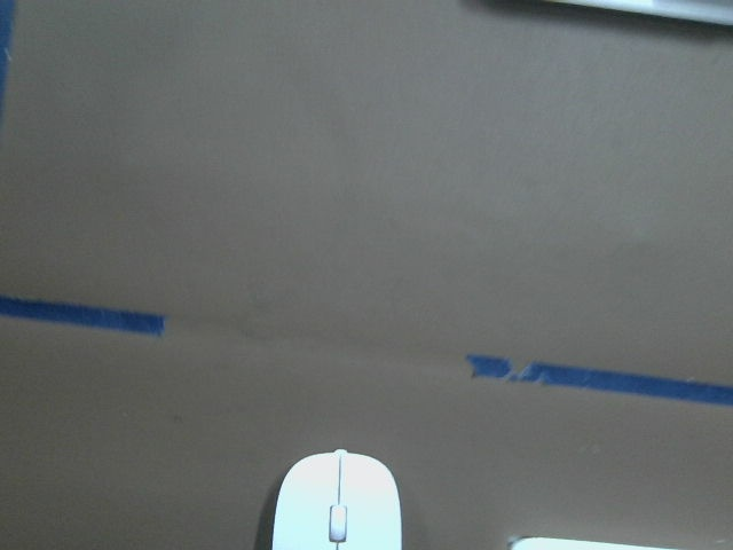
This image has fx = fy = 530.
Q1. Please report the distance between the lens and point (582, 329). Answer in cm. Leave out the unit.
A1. 25

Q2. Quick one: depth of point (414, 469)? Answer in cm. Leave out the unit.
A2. 25

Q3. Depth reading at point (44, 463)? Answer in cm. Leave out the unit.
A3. 25

